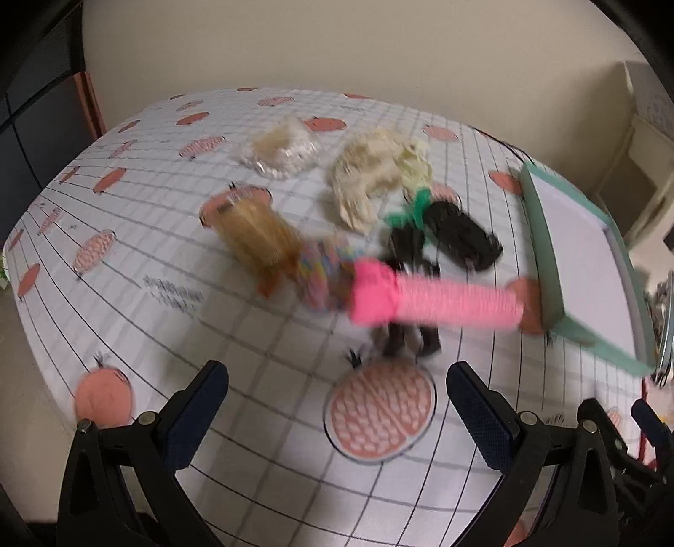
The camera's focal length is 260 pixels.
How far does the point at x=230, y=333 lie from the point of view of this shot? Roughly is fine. 6 in
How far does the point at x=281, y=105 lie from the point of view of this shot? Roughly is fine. 15 in
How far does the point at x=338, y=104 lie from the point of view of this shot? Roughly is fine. 16 in
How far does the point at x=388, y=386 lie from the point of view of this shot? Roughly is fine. 6 in
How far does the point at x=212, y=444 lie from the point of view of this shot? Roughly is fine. 5 in
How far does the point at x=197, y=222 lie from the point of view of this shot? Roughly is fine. 8 in
